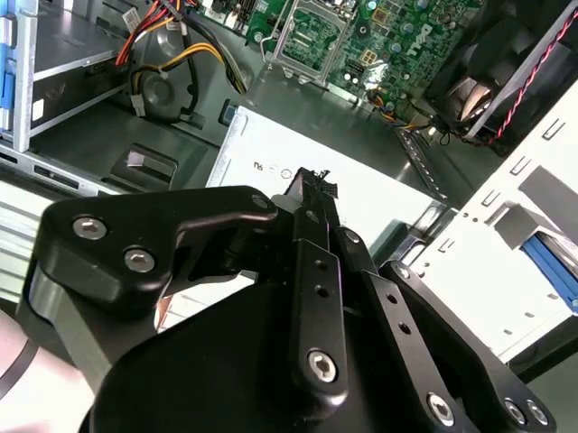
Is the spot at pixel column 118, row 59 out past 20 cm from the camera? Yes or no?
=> Yes
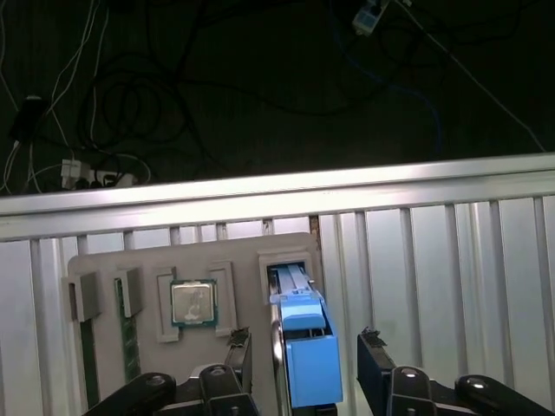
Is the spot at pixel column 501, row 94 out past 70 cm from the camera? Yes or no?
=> Yes
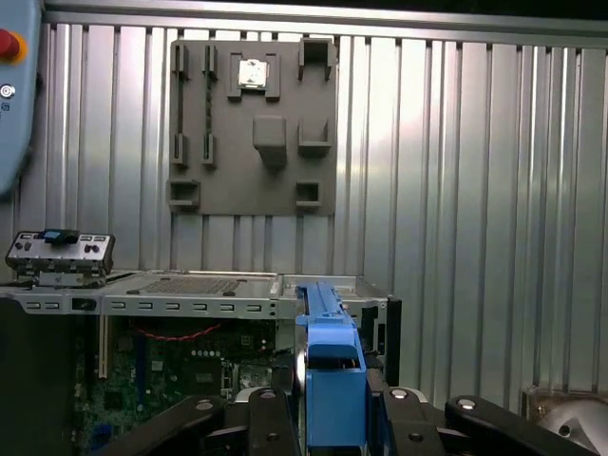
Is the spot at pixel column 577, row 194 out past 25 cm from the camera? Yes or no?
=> Yes
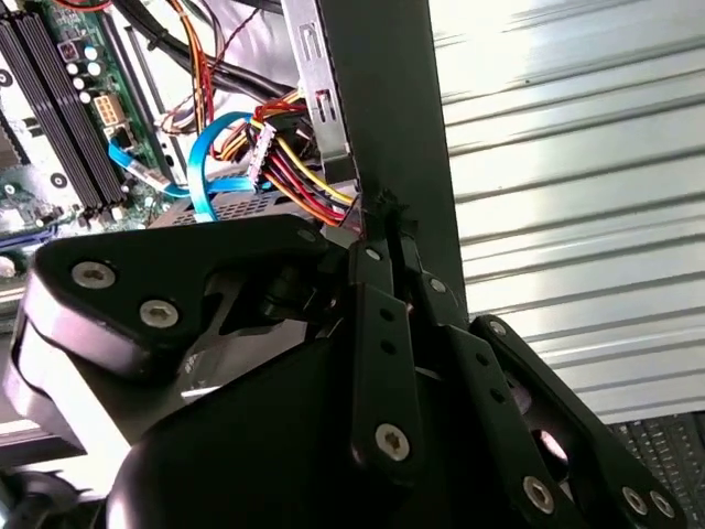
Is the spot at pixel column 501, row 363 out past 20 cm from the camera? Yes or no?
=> No
